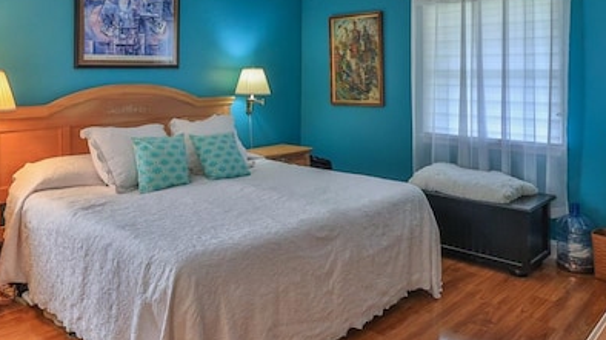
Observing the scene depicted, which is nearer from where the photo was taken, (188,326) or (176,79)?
(188,326)

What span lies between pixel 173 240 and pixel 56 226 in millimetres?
870

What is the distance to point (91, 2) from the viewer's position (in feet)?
12.2

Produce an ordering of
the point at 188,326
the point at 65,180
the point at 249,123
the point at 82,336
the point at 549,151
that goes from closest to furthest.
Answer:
the point at 188,326 → the point at 82,336 → the point at 65,180 → the point at 549,151 → the point at 249,123

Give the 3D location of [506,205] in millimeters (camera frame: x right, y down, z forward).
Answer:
(1418, 240, 3787)

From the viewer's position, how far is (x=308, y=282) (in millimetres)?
2561

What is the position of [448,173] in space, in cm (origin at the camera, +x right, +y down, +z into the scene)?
(112, 2, 414)

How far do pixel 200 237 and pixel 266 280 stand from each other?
35 centimetres

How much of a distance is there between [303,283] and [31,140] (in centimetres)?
217

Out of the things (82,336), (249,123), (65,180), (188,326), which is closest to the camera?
(188,326)

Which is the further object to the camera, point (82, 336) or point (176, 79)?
point (176, 79)

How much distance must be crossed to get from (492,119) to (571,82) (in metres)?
0.62

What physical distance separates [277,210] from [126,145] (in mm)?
1227

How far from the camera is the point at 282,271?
7.96 feet

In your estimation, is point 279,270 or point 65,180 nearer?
point 279,270

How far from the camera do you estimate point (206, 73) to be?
4.61 metres

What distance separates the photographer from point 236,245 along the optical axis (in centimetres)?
230

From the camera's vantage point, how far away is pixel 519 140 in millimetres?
4172

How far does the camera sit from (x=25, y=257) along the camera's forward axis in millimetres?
3086

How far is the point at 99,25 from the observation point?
12.5 feet

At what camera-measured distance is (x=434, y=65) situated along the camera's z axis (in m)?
4.53

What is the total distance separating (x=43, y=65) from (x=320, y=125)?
9.18ft

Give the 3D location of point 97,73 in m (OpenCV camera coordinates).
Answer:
(-1.56, -0.73, 3.86)
